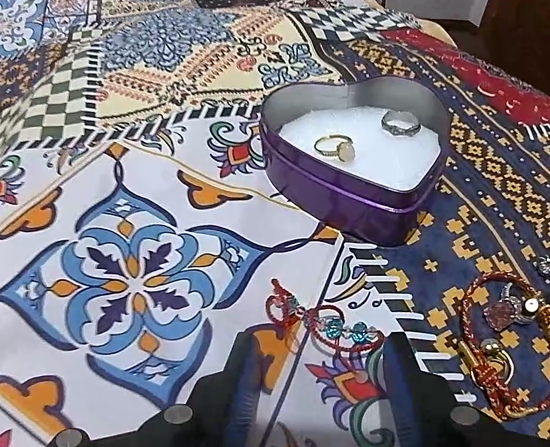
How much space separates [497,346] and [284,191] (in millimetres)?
125

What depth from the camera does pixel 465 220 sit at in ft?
0.568

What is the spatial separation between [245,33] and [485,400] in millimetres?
294

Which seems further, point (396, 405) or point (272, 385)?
point (272, 385)

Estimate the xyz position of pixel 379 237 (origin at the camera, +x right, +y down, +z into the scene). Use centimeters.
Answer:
(4.7, 0.6, 16.7)

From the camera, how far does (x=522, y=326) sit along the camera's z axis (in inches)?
5.36

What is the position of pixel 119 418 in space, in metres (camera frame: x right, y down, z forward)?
(-0.050, 0.058, 0.099)

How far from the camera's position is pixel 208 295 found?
0.485 ft

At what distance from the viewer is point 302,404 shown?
116mm

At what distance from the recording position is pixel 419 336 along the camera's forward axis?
0.139 m

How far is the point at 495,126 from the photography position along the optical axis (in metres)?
0.222

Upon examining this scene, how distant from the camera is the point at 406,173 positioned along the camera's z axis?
6.19 inches

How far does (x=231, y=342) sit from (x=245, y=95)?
171mm

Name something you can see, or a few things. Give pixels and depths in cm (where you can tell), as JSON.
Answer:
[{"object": "red-gold cord bracelet", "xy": [507, 345]}, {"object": "patchwork bedspread", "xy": [126, 283], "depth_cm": 14.6}, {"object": "purple heart-shaped tin", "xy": [387, 209], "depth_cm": 15.3}, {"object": "pink-stone ring", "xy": [504, 311]}, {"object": "small silver stud", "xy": [544, 268], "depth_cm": 15.2}, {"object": "red beaded bracelet", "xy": [323, 323]}]

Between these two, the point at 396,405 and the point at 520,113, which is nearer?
the point at 396,405

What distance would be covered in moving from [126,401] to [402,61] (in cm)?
29.0

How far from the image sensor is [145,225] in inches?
6.70
